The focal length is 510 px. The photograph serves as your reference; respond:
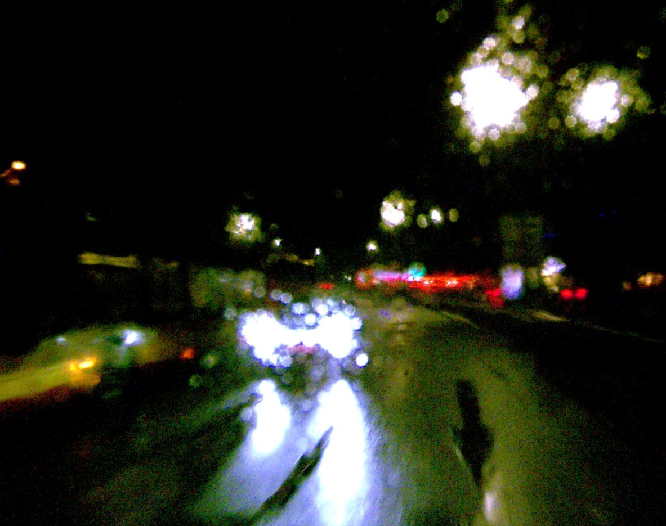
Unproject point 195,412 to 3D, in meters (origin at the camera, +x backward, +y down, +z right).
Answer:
(-8.14, 2.23, -1.93)

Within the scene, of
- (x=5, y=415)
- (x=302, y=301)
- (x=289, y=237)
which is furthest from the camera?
(x=289, y=237)

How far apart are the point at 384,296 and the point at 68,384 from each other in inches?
2363

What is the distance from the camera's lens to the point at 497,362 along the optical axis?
11.0 m

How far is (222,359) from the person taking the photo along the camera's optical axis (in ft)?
40.1

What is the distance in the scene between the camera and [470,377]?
9212 mm

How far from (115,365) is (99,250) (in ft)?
5.76

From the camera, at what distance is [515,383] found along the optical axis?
8.52 metres

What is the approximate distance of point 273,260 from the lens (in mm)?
16338

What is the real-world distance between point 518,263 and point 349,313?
700 inches

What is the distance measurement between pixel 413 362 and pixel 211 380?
4.24m

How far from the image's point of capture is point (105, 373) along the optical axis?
7.93 metres

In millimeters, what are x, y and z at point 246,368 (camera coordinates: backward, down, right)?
(-12448, 2433, -1836)

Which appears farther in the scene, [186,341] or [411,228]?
[411,228]

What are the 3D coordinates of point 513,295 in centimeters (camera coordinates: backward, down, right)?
(-3298, 211, 1236)

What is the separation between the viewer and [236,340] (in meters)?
13.0

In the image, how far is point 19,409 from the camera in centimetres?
672

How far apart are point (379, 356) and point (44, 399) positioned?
296 inches

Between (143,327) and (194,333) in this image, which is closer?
(143,327)

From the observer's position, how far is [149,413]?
8273 millimetres

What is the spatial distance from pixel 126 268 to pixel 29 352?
378 centimetres

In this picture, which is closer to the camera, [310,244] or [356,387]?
[356,387]

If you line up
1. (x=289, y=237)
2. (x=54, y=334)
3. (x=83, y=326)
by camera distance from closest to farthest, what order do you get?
(x=54, y=334)
(x=83, y=326)
(x=289, y=237)
